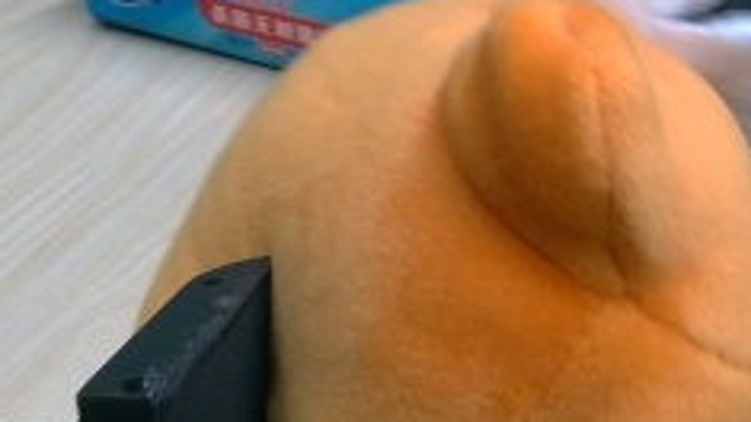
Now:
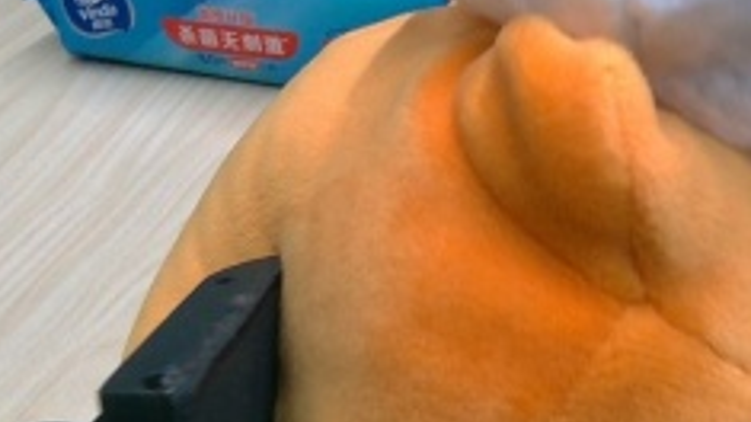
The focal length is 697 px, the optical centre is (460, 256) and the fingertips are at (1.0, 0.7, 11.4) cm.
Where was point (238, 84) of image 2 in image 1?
[261, 68]
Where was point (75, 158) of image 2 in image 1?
[97, 120]
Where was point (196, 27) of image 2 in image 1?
[230, 7]
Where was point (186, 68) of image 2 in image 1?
[211, 47]
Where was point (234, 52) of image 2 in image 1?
[264, 36]
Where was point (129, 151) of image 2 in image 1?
[153, 120]
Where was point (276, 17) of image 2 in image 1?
[311, 7]
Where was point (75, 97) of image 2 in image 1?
[98, 61]
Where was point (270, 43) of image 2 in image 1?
[301, 31]
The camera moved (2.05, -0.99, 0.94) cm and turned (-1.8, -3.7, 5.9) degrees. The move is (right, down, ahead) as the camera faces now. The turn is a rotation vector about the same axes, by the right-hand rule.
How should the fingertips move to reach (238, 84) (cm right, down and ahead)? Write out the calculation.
Match in image 1: (261, 68)
Lens distortion: small
Without the rotation = (261, 68) rotated by (1.8, 3.7, -5.9) degrees = (288, 67)
Parallax in x = 288 - 238 = 50 px
Pixels from centre = 288 - 460 = -172 px
Depth = (focal length × move right - pixels from centre × move ahead) / parallax = (697 × 2.05 - (-172) × 0.94) / 50 = (1428.85 - (-161.68)) / 50 = 1590.53 / 50 = 31.8 cm
Right of the camera = (x - centre x) × depth / focal length = (238 - 460) × 31.8 / 697 = -10.1 cm
Down from the camera = (y - centre y) × depth / focal length = (84 - 256) × 31.8 / 697 = -7.8 cm
From the fingertips = (right, down, depth) - fingertips = (-10.1, -7.8, 31.8) - (1.0, 0.7, 11.4) = (-11.1, -8.5, 20.4) cm
Would closing now pinch that exact spot? no
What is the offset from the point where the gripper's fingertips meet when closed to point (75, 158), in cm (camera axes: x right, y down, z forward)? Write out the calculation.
Match in image 1: (97, 120)
Lens distortion: small
Without the rotation = (97, 120) rotated by (1.8, 3.7, -5.9) degrees = (138, 137)
Parallax in x = 138 - 75 = 63 px
Pixels from centre = 138 - 460 = -322 px
Depth = (focal length × move right - pixels from centre × move ahead) / parallax = (697 × 2.05 - (-322) × 0.94) / 63 = (1428.85 - (-302.68)) / 63 = 1731.53 / 63 = 27.5 cm
Right of the camera = (x - centre x) × depth / focal length = (75 - 460) × 27.5 / 697 = -15.2 cm
Down from the camera = (y - centre y) × depth / focal length = (158 - 256) × 27.5 / 697 = -3.9 cm
From the fingertips = (right, down, depth) - fingertips = (-15.2, -3.9, 27.5) - (1.0, 0.7, 11.4) = (-16.2, -4.6, 16.1) cm
Would closing now pinch that exact spot? no
